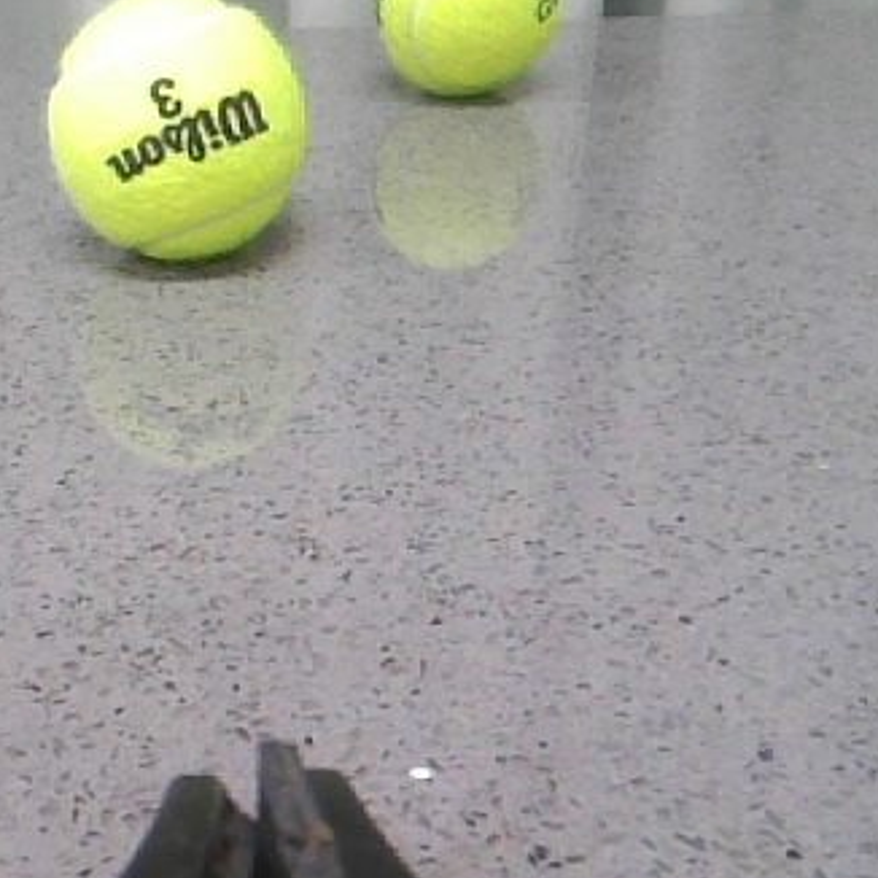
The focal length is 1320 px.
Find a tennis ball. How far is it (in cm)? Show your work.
Location: (179, 109)
Edge pixels: (49, 123), (305, 123)
Size in the image = 305 - 49 = 256 px
Physical size ≈ 6.6 cm
Depth = focal length * physical size / size in the image = 1320 * 6.6 / 256 = 34.0 cm
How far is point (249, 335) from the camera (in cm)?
32.6
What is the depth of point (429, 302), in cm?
33.8
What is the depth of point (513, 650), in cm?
21.7
